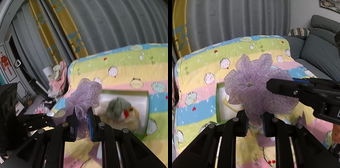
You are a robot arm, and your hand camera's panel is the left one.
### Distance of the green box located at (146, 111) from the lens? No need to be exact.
Roughly 24 cm

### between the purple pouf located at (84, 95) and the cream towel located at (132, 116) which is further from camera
The cream towel

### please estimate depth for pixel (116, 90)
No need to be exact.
Roughly 35 cm

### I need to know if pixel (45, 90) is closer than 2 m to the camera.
Yes

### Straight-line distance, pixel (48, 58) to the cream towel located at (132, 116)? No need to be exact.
Roughly 135 cm

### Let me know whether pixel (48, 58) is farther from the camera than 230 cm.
No

